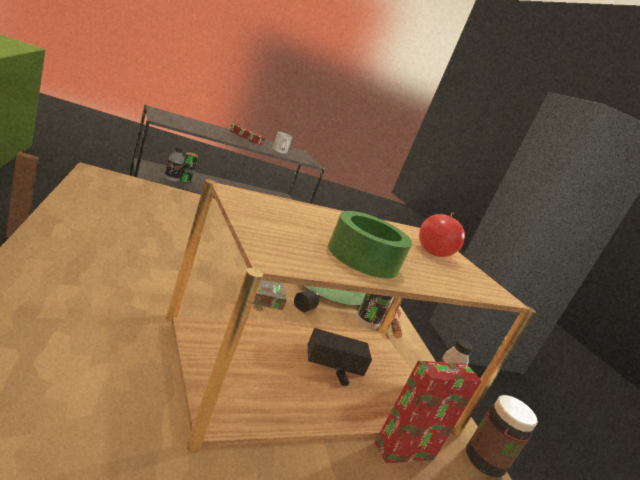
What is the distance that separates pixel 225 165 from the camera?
4600 millimetres

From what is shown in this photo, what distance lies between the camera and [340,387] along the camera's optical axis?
0.791 meters

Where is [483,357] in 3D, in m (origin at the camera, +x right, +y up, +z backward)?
(0.944, -0.678, -2.684)

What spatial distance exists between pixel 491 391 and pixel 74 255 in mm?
2272

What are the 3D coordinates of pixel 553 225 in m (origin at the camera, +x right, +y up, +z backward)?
(1.196, 0.074, -2.381)

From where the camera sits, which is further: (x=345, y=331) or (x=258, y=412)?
(x=345, y=331)

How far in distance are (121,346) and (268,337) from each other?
252 millimetres

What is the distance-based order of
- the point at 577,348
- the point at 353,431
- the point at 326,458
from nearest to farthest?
the point at 326,458, the point at 353,431, the point at 577,348

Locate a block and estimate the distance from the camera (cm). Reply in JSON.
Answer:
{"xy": [339, 352], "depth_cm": 82.0}

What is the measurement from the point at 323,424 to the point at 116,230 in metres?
0.633

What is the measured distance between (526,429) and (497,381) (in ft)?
6.906

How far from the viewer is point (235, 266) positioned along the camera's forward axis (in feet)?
3.513

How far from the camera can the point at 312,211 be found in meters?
0.770

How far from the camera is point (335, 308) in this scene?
106.0cm

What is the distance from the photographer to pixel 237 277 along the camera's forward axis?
3.370ft

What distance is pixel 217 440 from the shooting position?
600 millimetres

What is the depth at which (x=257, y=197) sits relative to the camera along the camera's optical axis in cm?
73.3

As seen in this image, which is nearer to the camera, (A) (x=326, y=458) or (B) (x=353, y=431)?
(A) (x=326, y=458)
